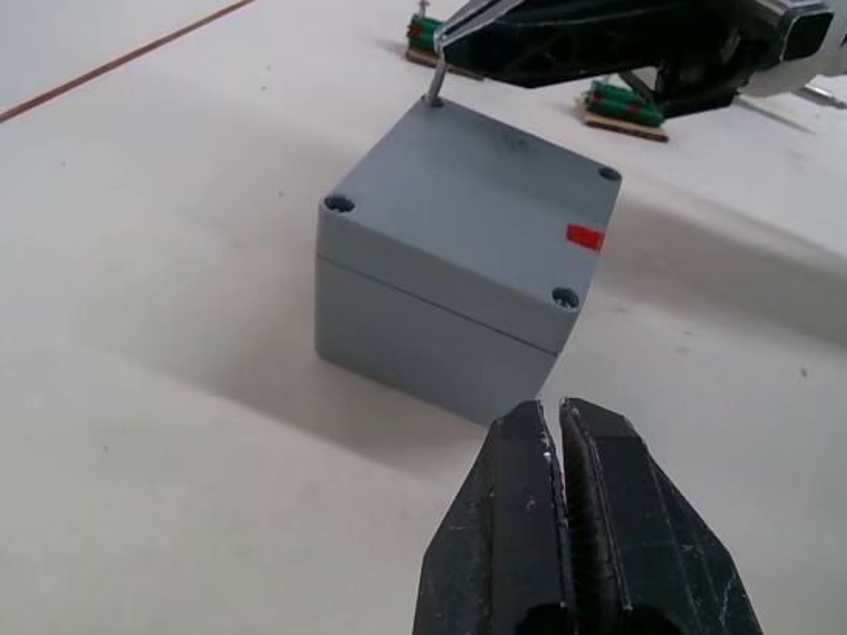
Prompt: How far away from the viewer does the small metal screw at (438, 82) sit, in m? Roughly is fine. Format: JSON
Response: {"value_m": 0.19}

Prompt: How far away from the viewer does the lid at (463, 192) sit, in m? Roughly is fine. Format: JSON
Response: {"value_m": 0.17}

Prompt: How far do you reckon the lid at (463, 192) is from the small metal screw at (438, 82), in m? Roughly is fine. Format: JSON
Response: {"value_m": 0.05}

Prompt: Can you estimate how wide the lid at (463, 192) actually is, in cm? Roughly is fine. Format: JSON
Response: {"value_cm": 7}

